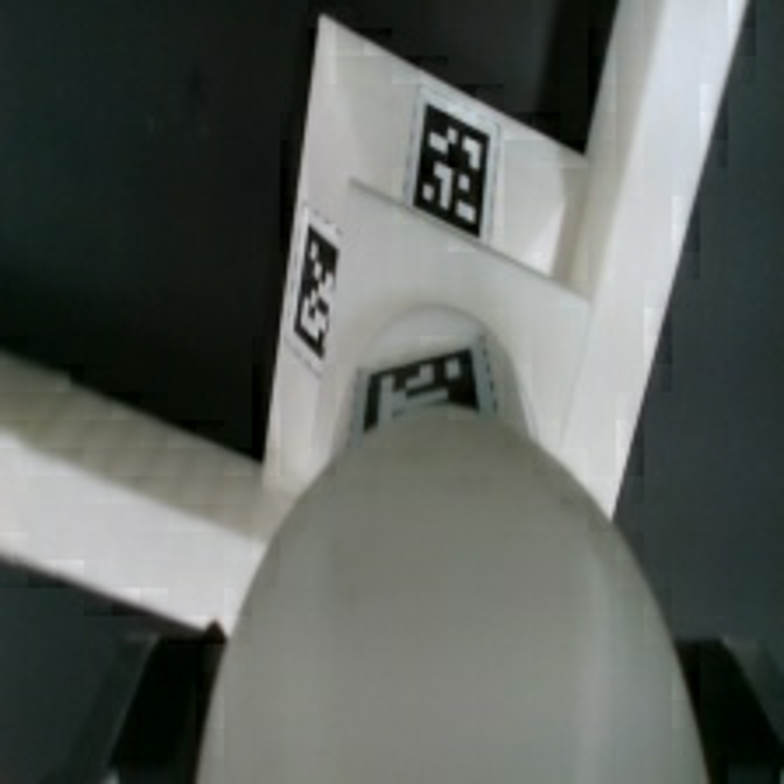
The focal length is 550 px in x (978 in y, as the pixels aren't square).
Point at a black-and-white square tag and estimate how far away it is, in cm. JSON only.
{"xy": [453, 155], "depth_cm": 16.3}
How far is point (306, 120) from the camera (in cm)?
17.3
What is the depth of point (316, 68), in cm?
16.3
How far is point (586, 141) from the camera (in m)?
0.180
